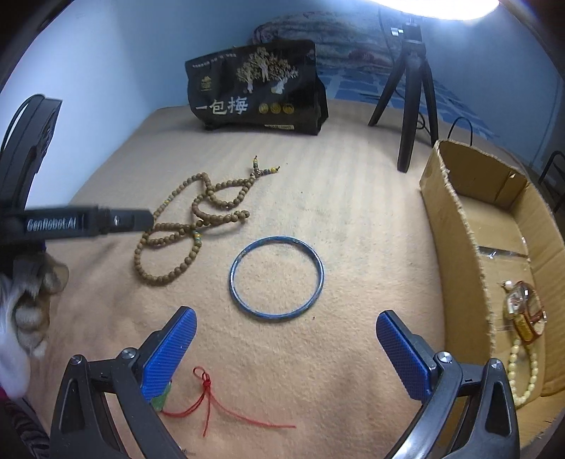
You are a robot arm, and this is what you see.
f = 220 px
How far is the point at <458, 302> to the point at <181, 190>? Report lengths in mm.
=> 291 millimetres
What's the distance from my viewpoint to the point at <222, 139>? Report lengths in mm.
=> 304 millimetres
Estimate the real-world distance between the point at <392, 241> and the point at <222, 139>. Report lengths in mm.
=> 284 millimetres
What's the distance to the point at <180, 369> from the camera position? Report lengths in mm.
=> 124 millimetres
Camera-to-point at <392, 241> range? Report lengths in mm.
=> 168 millimetres
